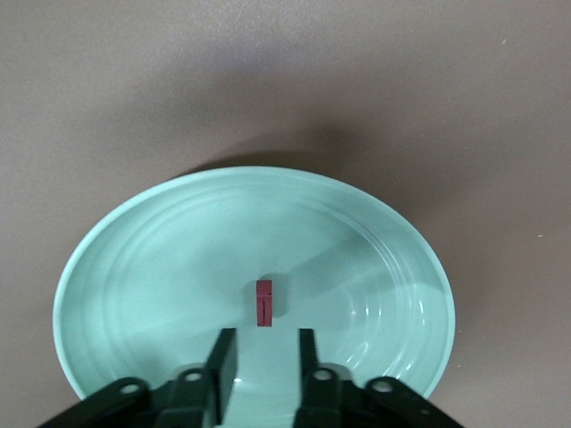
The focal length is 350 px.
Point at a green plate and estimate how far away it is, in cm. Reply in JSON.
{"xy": [133, 267], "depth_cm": 17.1}
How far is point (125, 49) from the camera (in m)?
0.139
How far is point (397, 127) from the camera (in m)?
0.157
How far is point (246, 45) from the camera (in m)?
0.141
